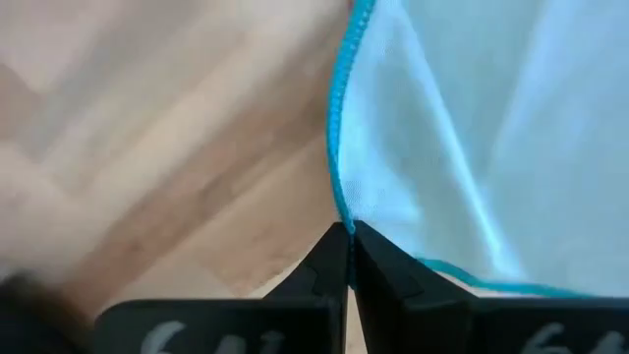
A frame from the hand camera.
Pixel [427, 175] is how far from the camera? [cm] Answer: The depth of pixel [427, 175] is 14.3 centimetres.
is the camera less than 30 centimetres away from pixel [293, 35] Answer: Yes.
Camera distance of pixel [275, 57]? [cm] Answer: From the lens, pixel [275, 57] is about 12.8 centimetres away.
Let me know the depth of pixel [168, 29]. [cm] Answer: The estimated depth of pixel [168, 29] from the camera is 12.5 centimetres.
Is distance camera to pixel [329, 61] smaller than 6 centimetres? Answer: No.
